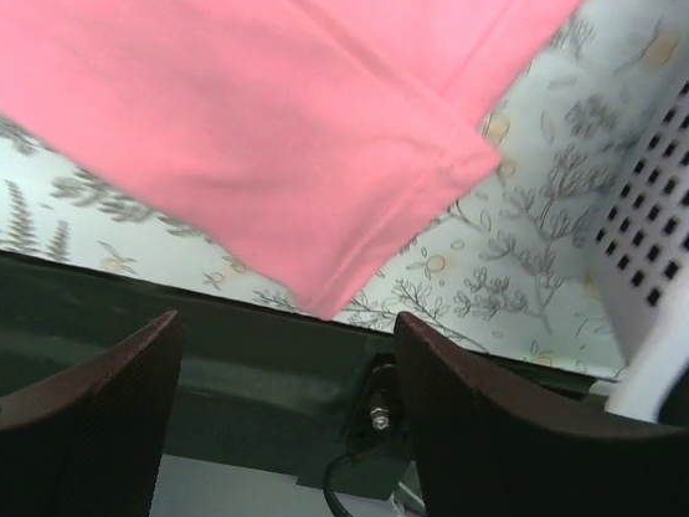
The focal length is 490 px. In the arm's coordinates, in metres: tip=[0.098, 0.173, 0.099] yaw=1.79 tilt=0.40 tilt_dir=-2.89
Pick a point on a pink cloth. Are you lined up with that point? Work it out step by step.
Pink cloth: pixel (289, 103)
Going straight down, the gripper lands at: (292, 215)
Gap right in the picture ≈ -0.001 m
Gap up in the picture ≈ 0.051 m
Picture right, in the arm's axes = (cos(yaw), sin(yaw)) = (cos(1.79), sin(1.79)) = (-0.217, 0.976)
Picture up, in the arm's axes = (-sin(yaw), cos(yaw)) = (-0.976, -0.217)
Move = gap right × picture right + gap up × picture up = -0.001 × (-0.217, 0.976) + 0.051 × (-0.976, -0.217) = (-0.050, -0.012) m
Target = tip + move = (0.098, 0.173) + (-0.050, -0.012) = (0.048, 0.161) m
Distance to move = √((-0.050)² + (-0.012)²) = 0.051 m
Lined up (within 0.02 m)? 0.051 ≥ 0.02, so no
